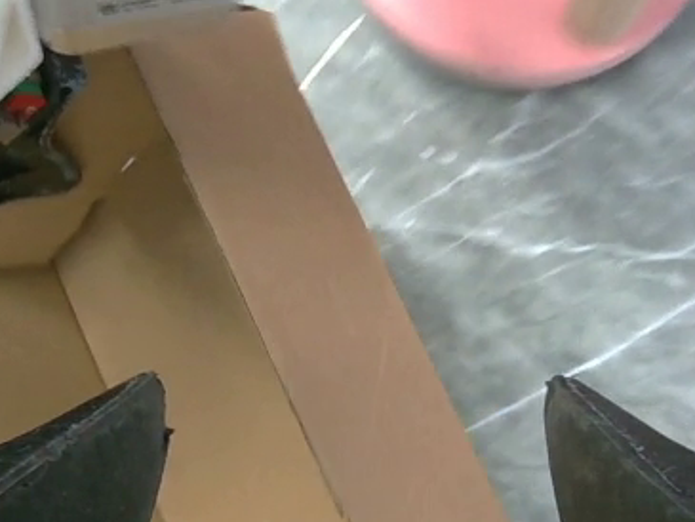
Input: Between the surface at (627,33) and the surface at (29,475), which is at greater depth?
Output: the surface at (627,33)
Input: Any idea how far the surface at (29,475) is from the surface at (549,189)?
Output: 301 millimetres
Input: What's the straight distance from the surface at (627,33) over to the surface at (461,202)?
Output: 104 millimetres
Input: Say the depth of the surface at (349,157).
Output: 366 millimetres
